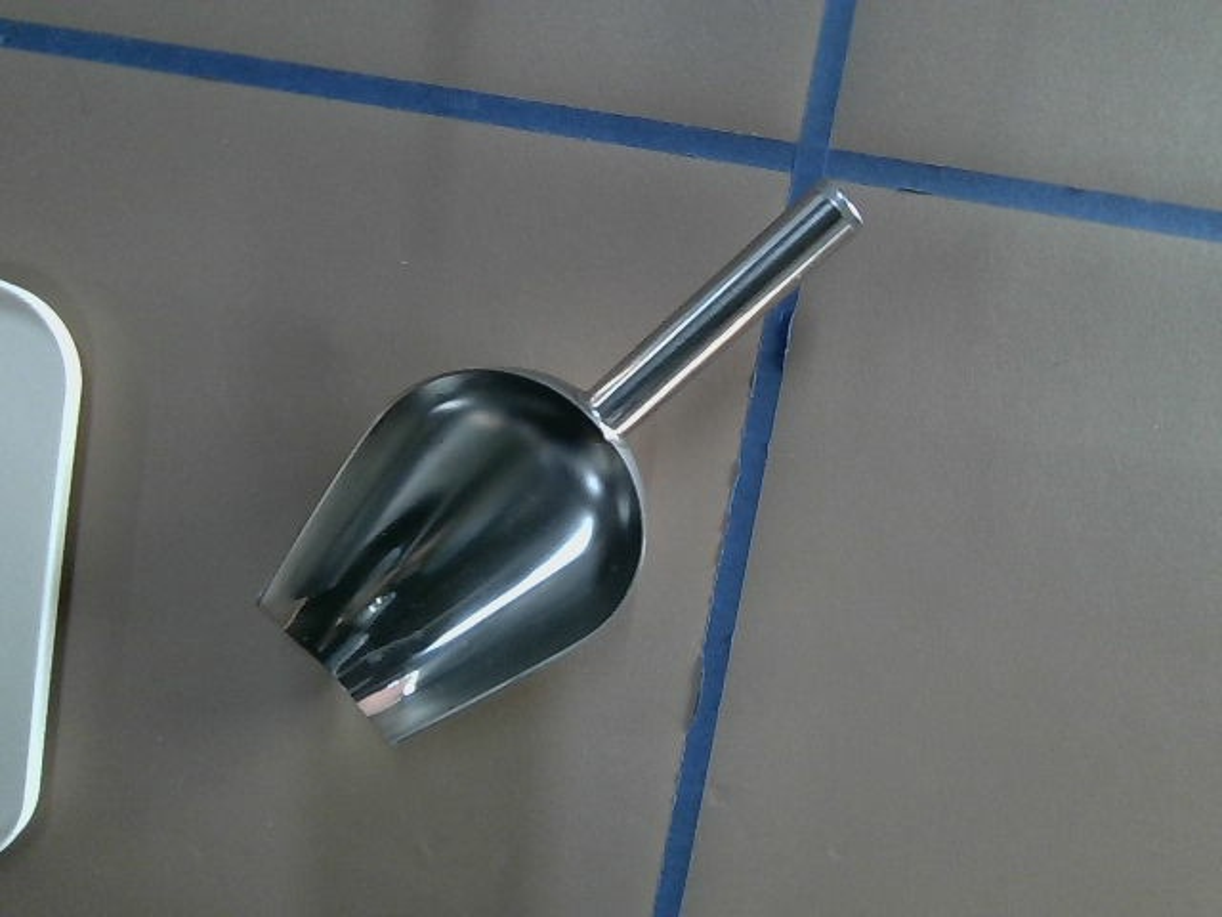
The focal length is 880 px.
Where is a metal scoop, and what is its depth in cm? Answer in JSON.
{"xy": [468, 545], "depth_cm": 29.7}
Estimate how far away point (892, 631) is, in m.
0.318
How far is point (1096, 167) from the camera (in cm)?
29.6
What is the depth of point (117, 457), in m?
0.327
